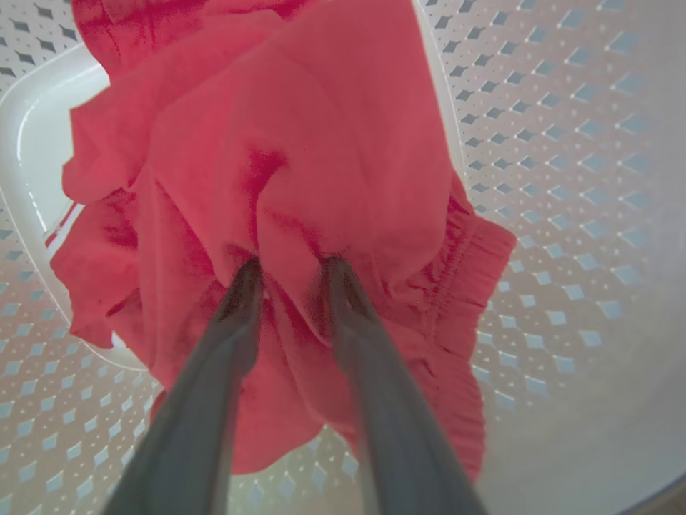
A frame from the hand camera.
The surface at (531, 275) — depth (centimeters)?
Approximately 17.8 cm
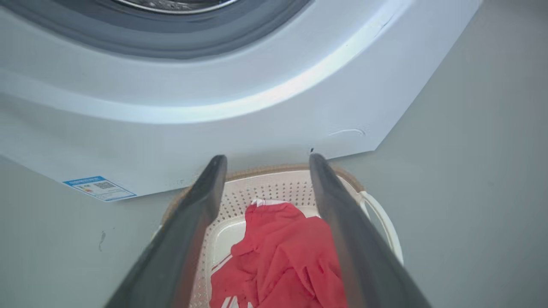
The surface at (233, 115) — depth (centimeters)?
Approximately 29.1 cm
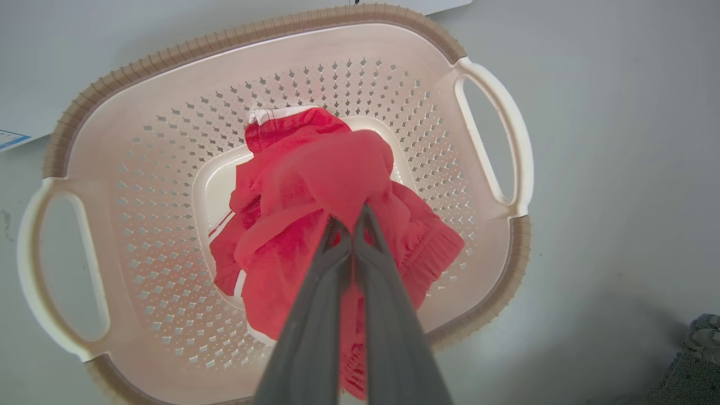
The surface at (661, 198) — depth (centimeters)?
Approximately 36.1 cm
